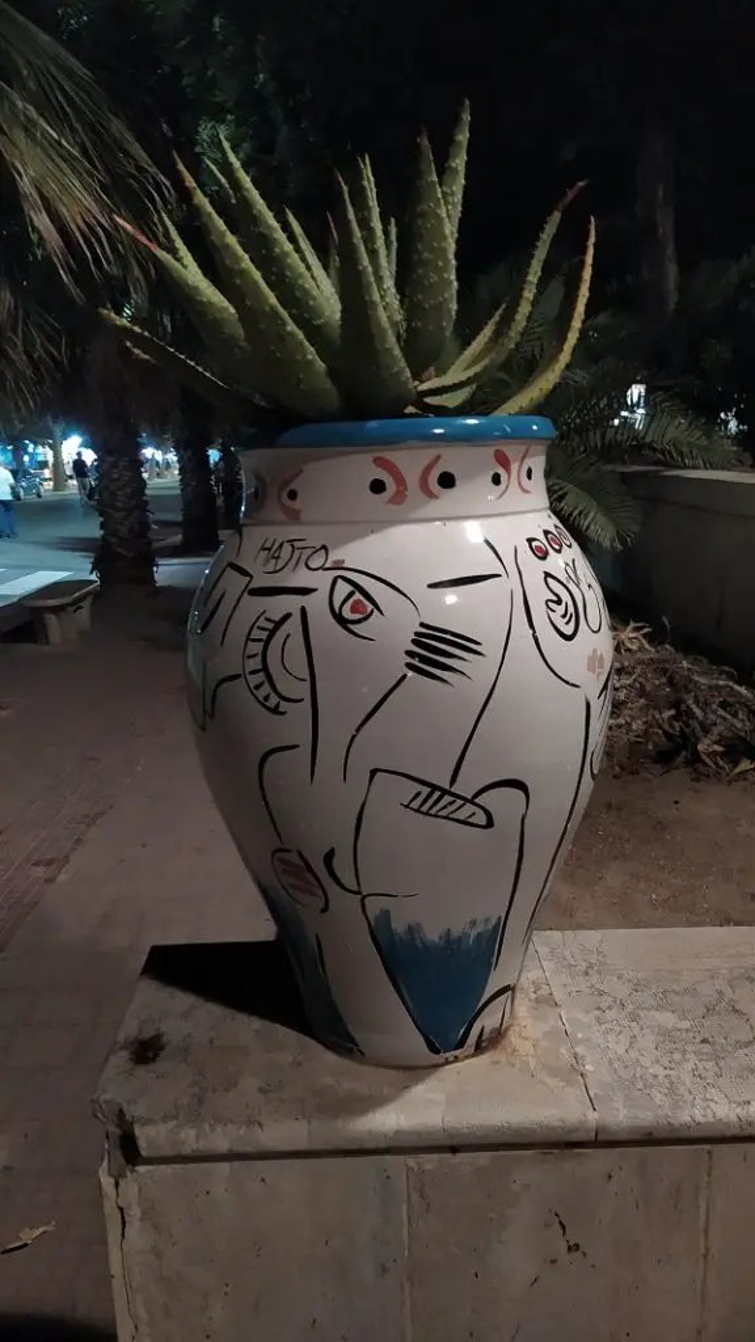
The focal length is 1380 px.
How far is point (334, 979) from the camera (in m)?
1.75
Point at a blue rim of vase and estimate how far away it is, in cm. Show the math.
Location: (420, 431)
Opposite edges: (277, 439), (553, 426)
Size in the image = √((553 - 277)² + (439 - 426)²) = 276 px
Actual size ≈ 32.0 cm
Distance = focal length × actual size / size in the image = 1380 × 32.0 / 276 = 160.0 cm
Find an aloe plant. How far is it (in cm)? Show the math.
Location: (346, 302)
Opposite edges: (105, 315), (585, 302)
Size in the image = √((585 - 105)² + (315 - 302)²) = 480 px
Actual size ≈ 57.0 cm
Distance = focal length × actual size / size in the image = 1380 × 57.0 / 480 = 163.9 cm
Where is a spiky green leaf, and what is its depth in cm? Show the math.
Location: (266, 325)
Opposite edges: (185, 172), (317, 416)
Size in the image = √((317 - 185)² + (416 - 172)²) = 277 px
Actual size ≈ 32.2 cm
Distance = focal length × actual size / size in the image = 1380 × 32.2 / 277 = 160.4 cm
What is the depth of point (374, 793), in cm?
158.7
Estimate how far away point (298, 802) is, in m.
1.62
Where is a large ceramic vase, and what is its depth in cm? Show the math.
Location: (403, 717)
Opposite edges: (397, 422), (403, 1066)
Size in the image = √((403 - 397)² + (1066 - 422)²) = 644 px
Actual size ≈ 75.6 cm
Distance = focal length × actual size / size in the image = 1380 × 75.6 / 644 = 162.0 cm
